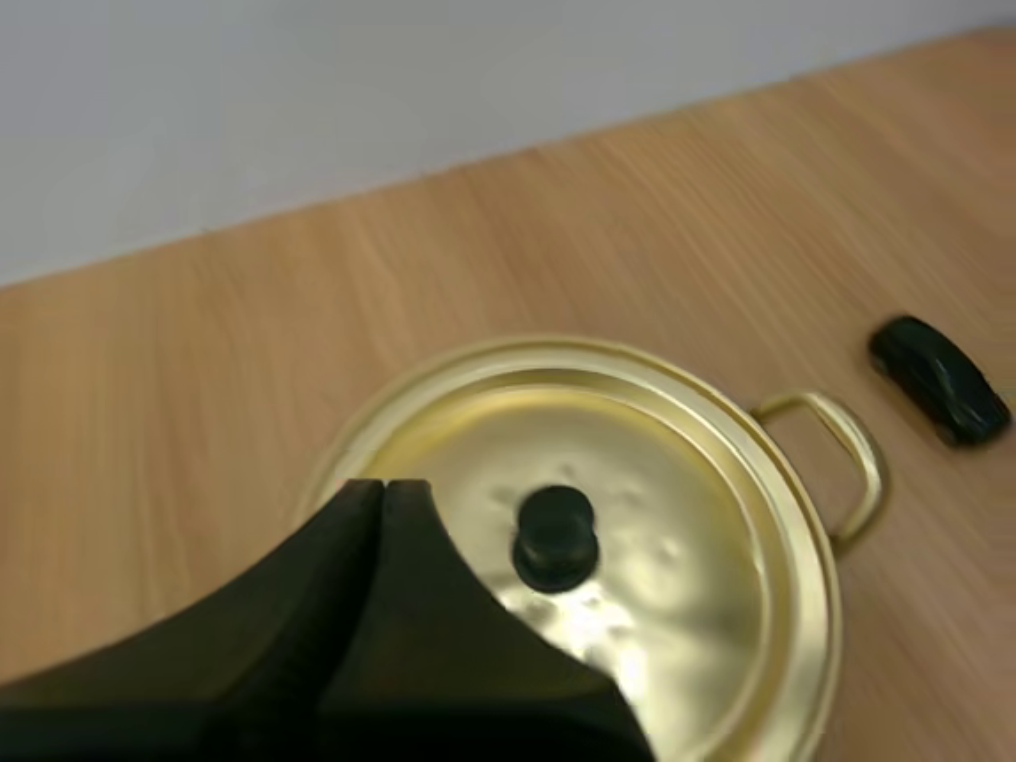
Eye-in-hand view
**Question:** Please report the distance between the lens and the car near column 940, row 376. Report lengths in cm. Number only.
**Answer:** 31

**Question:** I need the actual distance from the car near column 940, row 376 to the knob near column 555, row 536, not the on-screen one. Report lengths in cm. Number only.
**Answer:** 22

